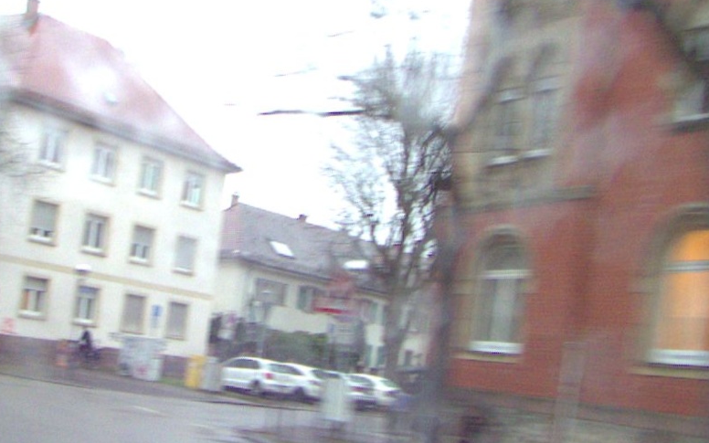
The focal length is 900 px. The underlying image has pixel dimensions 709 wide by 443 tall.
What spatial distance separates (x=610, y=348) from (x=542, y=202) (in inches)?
133

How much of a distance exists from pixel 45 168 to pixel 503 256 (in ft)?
71.5

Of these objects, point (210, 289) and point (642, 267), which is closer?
point (642, 267)

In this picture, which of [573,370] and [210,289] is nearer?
[573,370]

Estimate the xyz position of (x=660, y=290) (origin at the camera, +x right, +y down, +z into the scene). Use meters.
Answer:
(5.16, 1.24, 17.11)

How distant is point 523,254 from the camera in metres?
20.6

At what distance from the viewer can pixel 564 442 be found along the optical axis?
1793 cm

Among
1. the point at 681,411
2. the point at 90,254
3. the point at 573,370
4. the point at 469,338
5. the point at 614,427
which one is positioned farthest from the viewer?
the point at 90,254

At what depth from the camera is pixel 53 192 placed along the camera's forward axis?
36225 mm

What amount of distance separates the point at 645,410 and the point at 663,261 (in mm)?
2526

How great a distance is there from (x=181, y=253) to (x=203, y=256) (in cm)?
133

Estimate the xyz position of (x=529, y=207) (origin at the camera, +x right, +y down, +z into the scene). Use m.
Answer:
(3.45, -0.20, 19.93)

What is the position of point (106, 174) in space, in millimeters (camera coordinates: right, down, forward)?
(-11002, -2140, 39657)

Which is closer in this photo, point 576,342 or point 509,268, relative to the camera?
point 576,342

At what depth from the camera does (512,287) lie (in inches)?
807

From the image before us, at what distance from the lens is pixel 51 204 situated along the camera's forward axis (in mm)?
36170

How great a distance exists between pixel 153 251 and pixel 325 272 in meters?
18.7

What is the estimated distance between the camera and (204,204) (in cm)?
4322

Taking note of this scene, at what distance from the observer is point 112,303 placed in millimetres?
38657

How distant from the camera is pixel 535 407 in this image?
1853 cm

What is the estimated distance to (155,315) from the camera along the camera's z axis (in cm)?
3621

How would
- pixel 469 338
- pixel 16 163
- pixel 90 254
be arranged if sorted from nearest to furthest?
1. pixel 469 338
2. pixel 16 163
3. pixel 90 254

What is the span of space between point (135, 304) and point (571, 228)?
25408 mm
